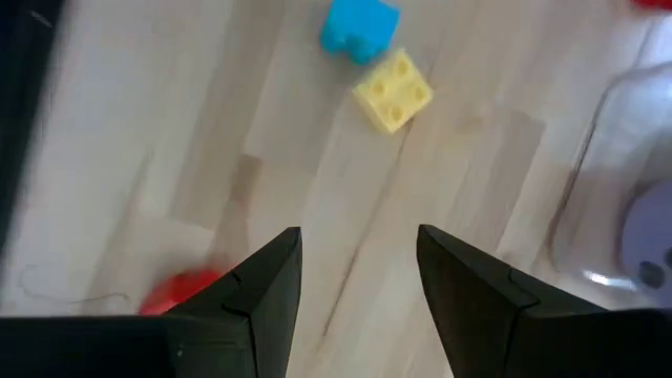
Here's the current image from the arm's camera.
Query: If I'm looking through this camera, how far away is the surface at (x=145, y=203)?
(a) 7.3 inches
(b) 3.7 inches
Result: (a)
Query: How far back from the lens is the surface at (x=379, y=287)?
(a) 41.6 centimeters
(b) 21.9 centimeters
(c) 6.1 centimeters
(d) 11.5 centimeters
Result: (b)
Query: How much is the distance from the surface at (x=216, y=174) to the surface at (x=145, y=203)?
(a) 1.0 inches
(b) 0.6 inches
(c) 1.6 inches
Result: (c)
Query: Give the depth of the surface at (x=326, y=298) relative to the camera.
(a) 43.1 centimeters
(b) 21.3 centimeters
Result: (b)
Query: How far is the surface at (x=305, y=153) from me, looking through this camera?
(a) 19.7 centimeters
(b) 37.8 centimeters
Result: (a)
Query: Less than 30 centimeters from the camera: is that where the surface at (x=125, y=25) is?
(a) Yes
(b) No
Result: (a)
